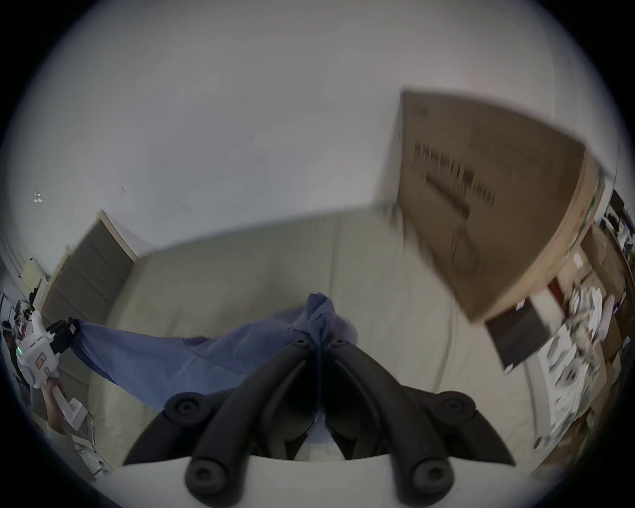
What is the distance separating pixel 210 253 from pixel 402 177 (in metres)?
0.828

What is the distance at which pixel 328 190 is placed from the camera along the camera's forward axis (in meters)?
0.719

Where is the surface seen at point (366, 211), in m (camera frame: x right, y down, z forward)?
(0.199, -0.173, 0.734)

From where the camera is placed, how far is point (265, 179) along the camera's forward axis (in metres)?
0.658

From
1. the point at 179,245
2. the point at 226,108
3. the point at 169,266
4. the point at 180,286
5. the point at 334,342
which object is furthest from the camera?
the point at 179,245

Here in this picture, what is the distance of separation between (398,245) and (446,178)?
0.262 meters

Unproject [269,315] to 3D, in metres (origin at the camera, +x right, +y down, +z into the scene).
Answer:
(-0.123, 0.157, 0.461)

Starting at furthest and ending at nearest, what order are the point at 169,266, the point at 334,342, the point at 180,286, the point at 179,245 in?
the point at 179,245
the point at 169,266
the point at 180,286
the point at 334,342

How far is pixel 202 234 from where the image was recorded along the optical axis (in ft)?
2.591

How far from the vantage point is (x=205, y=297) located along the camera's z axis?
1.724ft

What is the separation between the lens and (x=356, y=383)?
61mm

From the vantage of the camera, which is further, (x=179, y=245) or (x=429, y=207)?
(x=179, y=245)

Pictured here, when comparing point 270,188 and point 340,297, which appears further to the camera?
point 270,188

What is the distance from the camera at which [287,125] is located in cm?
52.8

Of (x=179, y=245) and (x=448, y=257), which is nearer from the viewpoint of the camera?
(x=448, y=257)

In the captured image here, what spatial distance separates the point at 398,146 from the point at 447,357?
0.708m

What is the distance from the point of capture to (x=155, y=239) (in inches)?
29.91

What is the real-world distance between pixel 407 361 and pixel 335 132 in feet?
2.303

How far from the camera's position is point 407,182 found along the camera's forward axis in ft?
2.081

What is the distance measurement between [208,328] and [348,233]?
1.780 ft

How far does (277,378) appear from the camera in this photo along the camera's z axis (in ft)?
0.207

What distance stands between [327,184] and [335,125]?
0.231 m

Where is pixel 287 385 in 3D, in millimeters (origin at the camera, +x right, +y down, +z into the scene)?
(-12, 52, 63)
